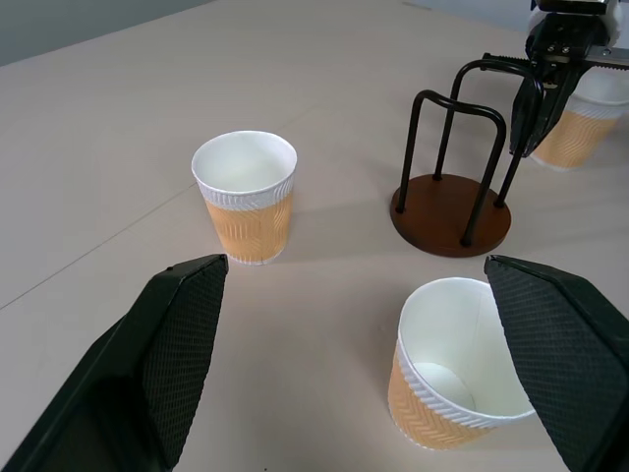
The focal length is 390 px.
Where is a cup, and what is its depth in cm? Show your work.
Location: (243, 169)
Opposite edges: (244, 131), (244, 263)
Apparent size = 263 - 131 = 132 px
Physical size ≈ 10.1 cm
Depth = focal length * physical size / apparent size = 390 * 10.1 / 132 = 29.8 cm
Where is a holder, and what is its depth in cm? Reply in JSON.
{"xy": [439, 199], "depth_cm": 36.0}
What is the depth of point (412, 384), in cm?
17.7
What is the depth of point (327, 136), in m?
0.44
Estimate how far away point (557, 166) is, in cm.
40.4
